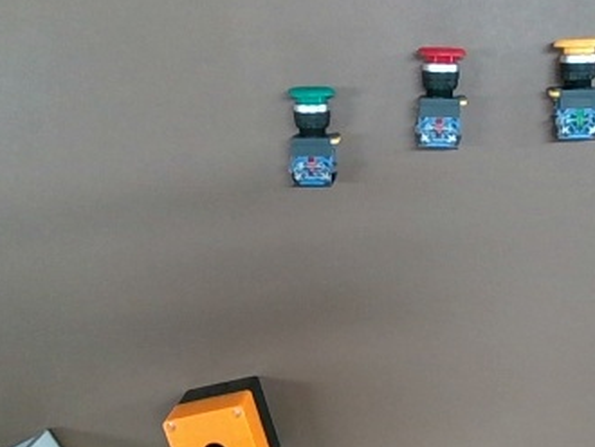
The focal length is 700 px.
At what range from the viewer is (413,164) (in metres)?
0.580

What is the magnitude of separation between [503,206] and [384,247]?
0.352 ft

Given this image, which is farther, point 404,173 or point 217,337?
point 217,337

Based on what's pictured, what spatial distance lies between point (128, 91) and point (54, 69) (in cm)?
6.3

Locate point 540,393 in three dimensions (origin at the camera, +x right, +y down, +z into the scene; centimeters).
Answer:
(21.9, 15.5, 60.2)

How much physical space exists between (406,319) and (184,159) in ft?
0.770

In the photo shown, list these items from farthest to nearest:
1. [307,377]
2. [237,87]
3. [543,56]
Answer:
1. [307,377]
2. [237,87]
3. [543,56]

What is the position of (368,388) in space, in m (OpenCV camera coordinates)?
(0.065, 0.151, 0.628)

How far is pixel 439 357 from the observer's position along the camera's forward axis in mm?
611

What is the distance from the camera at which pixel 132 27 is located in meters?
0.597

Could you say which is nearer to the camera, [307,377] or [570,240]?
[570,240]

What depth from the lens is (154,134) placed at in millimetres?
613

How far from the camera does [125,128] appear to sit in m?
0.616

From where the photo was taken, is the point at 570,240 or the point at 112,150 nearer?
the point at 570,240

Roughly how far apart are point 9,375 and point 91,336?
0.300ft

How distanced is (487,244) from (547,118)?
0.116 m

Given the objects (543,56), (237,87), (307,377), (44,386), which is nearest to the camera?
(543,56)

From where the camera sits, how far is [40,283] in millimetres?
659

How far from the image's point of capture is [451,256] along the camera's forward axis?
59.0cm

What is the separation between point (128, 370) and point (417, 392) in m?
0.266

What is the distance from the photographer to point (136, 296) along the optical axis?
0.646 meters

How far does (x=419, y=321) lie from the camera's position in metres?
0.607

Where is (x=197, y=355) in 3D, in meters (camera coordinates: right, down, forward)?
(-0.089, 0.121, 0.649)
